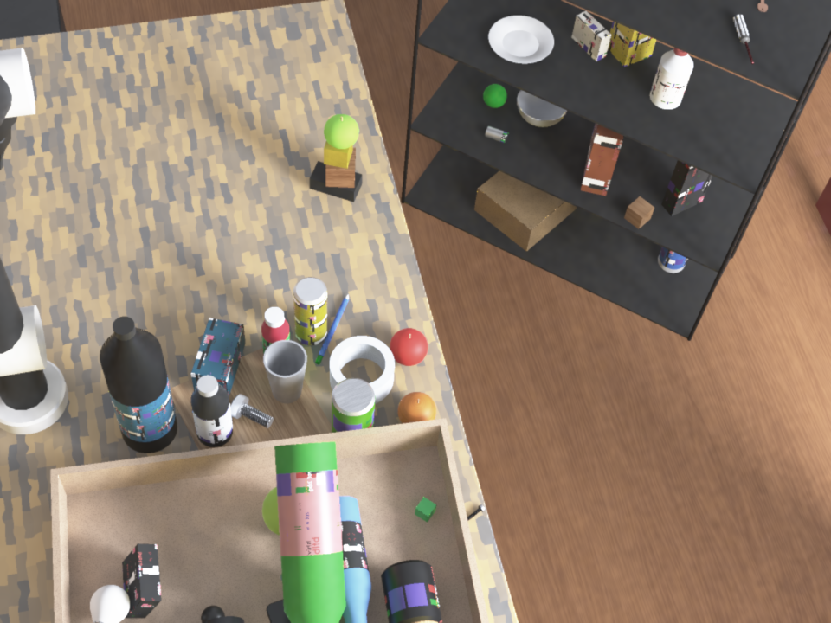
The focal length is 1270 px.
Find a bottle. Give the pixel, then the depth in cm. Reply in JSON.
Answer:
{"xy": [211, 413], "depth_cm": 191.5}

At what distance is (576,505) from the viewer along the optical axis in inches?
112.20

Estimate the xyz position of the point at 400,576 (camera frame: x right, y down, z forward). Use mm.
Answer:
(-22, 382, 1833)

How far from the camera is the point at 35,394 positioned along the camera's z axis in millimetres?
1969

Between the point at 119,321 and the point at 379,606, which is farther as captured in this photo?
the point at 379,606

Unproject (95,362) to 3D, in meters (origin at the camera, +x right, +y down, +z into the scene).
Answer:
(-0.522, 0.084, 2.077)

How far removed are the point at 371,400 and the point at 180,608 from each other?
0.41 m

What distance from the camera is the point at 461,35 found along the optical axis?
9.204 ft

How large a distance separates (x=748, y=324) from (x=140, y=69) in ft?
5.25

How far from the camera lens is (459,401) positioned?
2974 millimetres

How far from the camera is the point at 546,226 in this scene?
3.20 m

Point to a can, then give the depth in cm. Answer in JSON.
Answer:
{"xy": [310, 311], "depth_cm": 202.4}

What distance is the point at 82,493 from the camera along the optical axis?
1951 mm

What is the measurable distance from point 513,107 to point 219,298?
1.18m

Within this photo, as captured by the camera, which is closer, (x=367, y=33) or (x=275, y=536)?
(x=275, y=536)

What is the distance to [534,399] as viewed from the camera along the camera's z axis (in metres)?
2.99

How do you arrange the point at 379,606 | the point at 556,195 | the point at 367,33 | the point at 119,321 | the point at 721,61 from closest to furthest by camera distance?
the point at 119,321 < the point at 379,606 < the point at 721,61 < the point at 556,195 < the point at 367,33

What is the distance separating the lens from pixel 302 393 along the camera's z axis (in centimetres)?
206.9

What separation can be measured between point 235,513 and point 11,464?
14.09 inches
